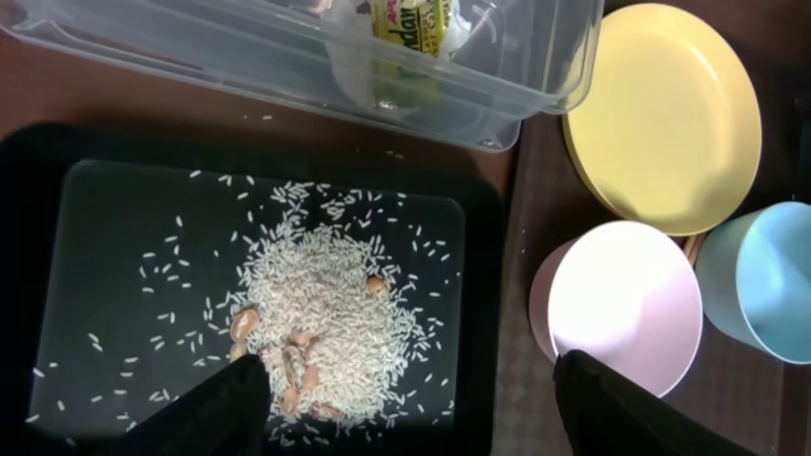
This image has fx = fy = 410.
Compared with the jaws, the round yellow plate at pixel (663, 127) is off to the right.
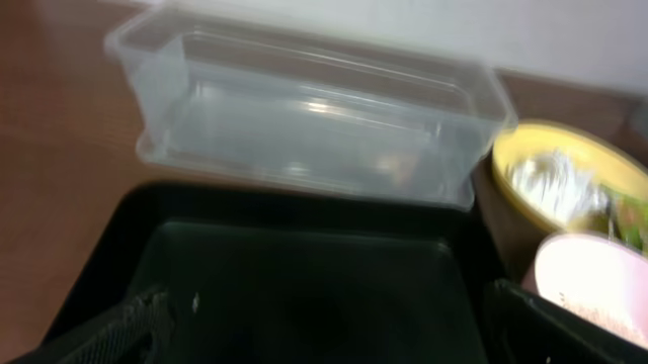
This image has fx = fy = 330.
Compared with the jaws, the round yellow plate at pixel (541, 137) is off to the right.
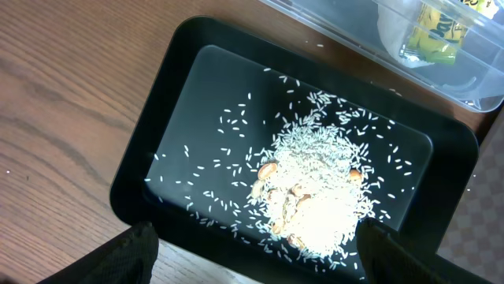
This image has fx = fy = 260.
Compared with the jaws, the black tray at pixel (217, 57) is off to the left.
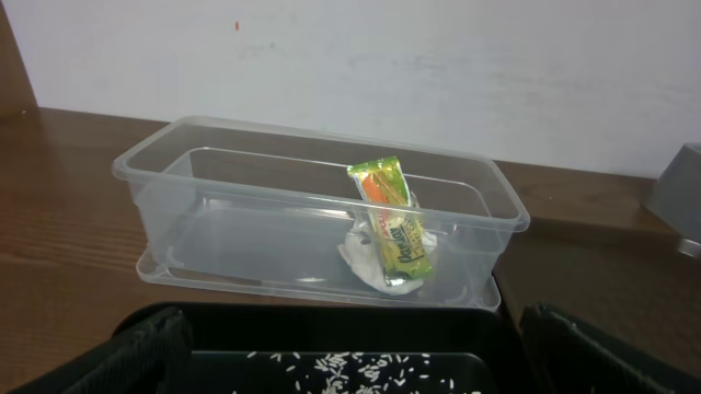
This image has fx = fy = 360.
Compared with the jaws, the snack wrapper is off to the right.
